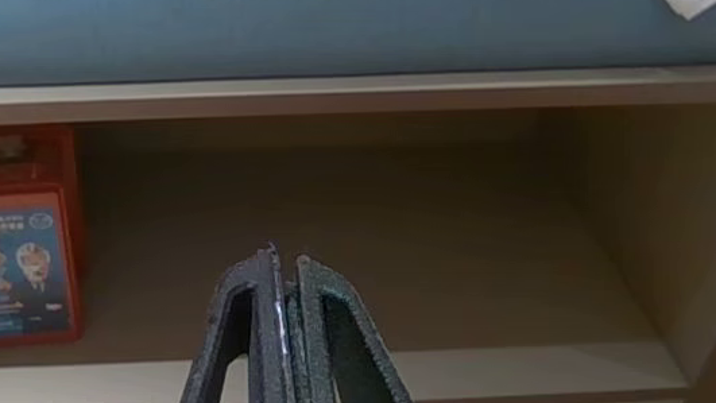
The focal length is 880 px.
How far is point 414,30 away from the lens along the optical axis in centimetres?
72.8

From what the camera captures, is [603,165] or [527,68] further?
[603,165]

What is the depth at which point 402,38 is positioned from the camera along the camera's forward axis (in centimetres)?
73.0

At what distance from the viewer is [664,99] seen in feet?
2.534

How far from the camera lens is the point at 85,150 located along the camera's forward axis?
122.4cm

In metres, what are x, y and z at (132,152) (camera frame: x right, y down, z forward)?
(-0.322, -0.071, 1.240)

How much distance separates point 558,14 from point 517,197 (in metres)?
0.510

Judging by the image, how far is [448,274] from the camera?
1.094 metres

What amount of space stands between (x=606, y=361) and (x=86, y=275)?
60.1 cm

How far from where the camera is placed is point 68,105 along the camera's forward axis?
2.204 ft

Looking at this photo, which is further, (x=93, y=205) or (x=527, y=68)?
(x=93, y=205)

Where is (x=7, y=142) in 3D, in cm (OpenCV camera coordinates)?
(-36.5, -6.5, 88.4)

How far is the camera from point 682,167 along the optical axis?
39.62 inches

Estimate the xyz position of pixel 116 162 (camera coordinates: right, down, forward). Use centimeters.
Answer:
(-34.0, -5.7, 121.9)

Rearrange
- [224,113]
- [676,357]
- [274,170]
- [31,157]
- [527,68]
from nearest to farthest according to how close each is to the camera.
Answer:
[224,113] < [527,68] < [31,157] < [676,357] < [274,170]

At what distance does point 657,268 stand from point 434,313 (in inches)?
9.81

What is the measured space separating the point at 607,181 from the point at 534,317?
21.6 centimetres

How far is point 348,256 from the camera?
1.095 meters

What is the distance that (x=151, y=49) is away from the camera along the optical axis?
69.0 centimetres

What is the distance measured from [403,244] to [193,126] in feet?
1.143

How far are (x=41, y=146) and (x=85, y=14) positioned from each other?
10.70 inches

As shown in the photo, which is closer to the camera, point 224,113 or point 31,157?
point 224,113

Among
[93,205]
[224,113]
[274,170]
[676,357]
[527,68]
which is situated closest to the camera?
[224,113]
